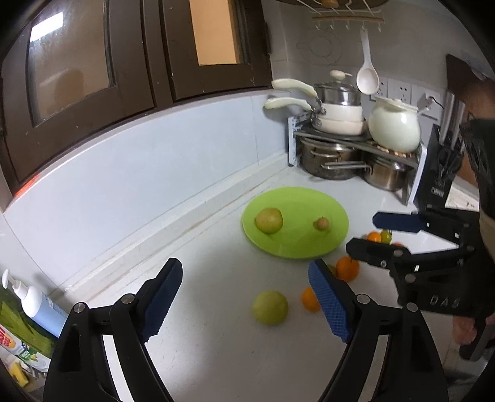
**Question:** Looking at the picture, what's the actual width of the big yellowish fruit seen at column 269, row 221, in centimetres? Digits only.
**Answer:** 5.3

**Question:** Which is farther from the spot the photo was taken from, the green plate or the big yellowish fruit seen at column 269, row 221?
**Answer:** green plate

